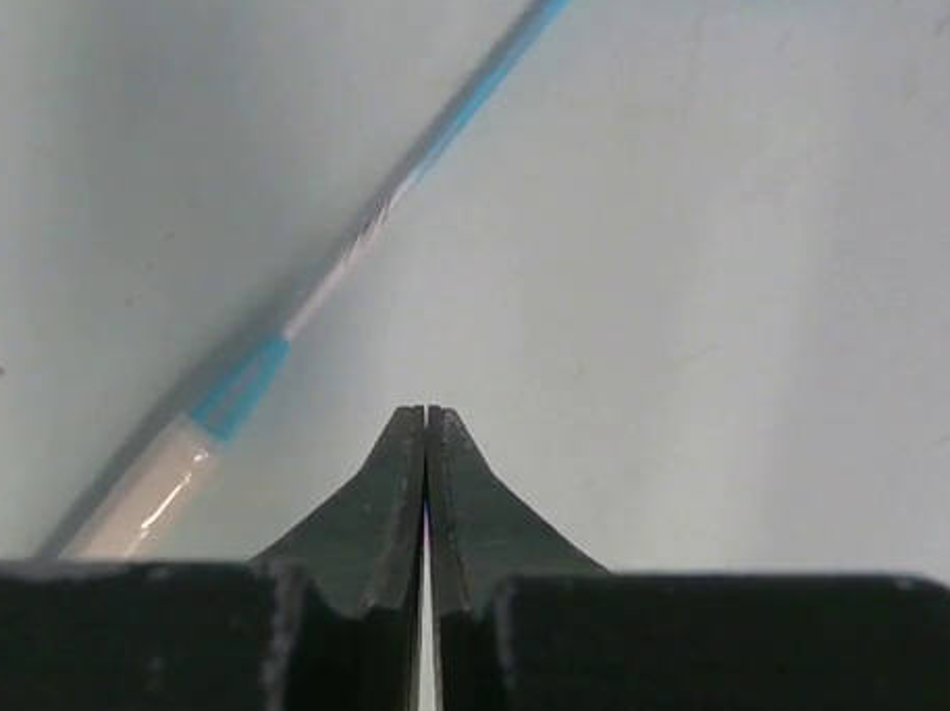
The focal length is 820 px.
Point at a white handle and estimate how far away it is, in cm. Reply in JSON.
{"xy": [163, 479], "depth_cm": 31.8}
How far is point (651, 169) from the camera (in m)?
0.323
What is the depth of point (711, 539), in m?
0.335
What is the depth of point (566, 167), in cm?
32.1
